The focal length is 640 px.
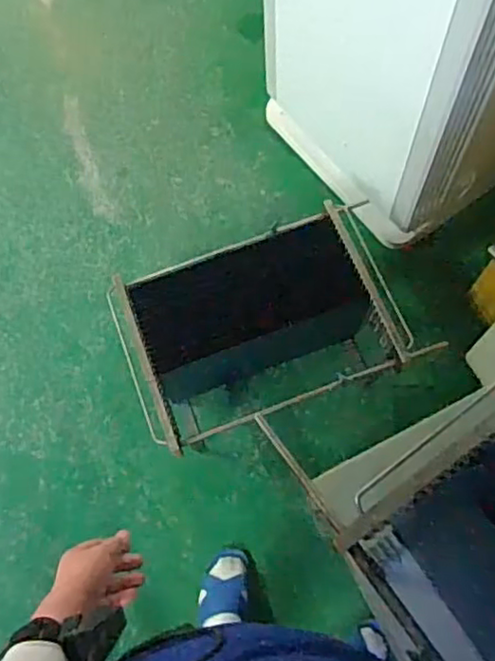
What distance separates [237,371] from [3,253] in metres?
0.761

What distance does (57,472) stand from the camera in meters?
1.543

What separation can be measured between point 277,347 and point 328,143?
58.4cm

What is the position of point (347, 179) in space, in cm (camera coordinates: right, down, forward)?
(27.5, -41.5, 174.2)

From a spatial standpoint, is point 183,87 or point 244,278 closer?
point 244,278

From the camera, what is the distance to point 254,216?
1743 millimetres

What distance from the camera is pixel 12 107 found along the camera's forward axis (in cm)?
196.3

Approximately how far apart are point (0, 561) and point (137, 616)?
0.342 metres

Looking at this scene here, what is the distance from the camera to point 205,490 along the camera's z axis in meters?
1.501

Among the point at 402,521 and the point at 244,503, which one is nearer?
the point at 402,521

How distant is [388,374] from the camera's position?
157.5 cm

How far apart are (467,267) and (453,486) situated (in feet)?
3.119

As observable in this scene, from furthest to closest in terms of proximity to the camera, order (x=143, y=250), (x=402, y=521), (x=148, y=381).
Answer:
(x=143, y=250)
(x=148, y=381)
(x=402, y=521)

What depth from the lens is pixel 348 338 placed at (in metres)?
1.511

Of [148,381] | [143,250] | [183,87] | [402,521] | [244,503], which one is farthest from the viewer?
[183,87]

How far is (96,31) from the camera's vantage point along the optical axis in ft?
6.764

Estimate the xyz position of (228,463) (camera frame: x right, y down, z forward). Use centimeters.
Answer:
(-4.7, 31.5, 152.5)

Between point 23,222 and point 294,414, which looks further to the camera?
point 23,222

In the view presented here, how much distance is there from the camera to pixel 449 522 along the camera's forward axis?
3.040 feet

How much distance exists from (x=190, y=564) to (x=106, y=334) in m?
0.602

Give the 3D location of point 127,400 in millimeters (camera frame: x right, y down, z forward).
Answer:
(-300, 175, 1587)

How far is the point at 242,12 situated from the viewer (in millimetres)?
2074

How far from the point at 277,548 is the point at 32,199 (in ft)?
3.854
